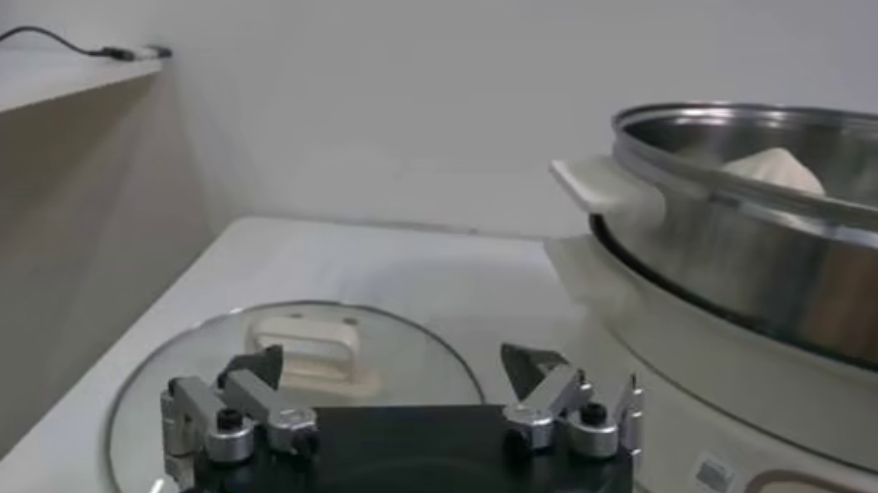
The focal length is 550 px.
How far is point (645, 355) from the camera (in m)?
0.330
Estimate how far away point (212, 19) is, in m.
0.678
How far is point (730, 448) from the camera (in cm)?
29.2
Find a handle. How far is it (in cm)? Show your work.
Position in the image: (606, 191)
Edges: (552, 176), (661, 196)
Span in pixels = √((661 - 552)² + (196 - 176)²) = 111 px
Real span ≈ 6.9 cm
Distance from the camera = focal length · real span / span in pixels = 550 · 6.9 / 111 = 34.2 cm
